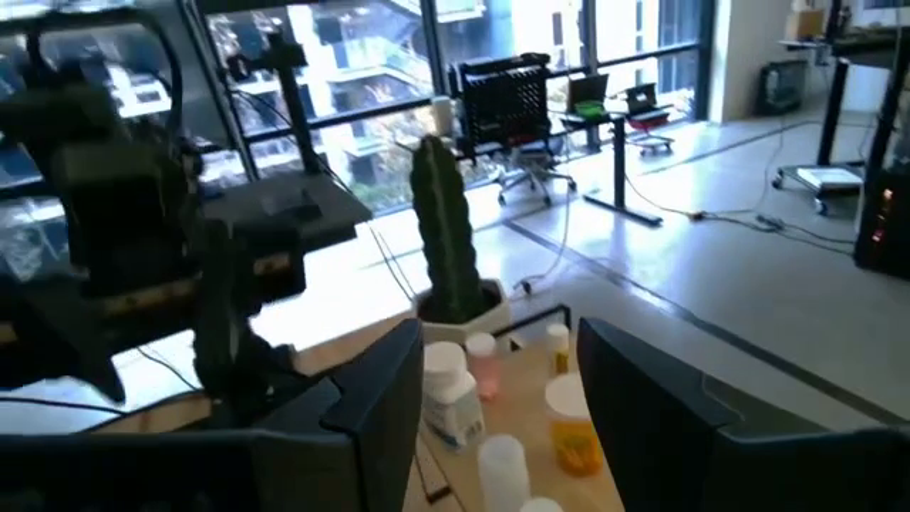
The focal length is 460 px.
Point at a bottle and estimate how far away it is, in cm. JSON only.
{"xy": [452, 413], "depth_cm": 36.5}
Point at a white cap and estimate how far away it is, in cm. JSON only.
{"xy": [481, 342], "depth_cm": 42.0}
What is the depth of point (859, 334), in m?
1.831
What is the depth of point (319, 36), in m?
3.331
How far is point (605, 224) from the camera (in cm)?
314.3
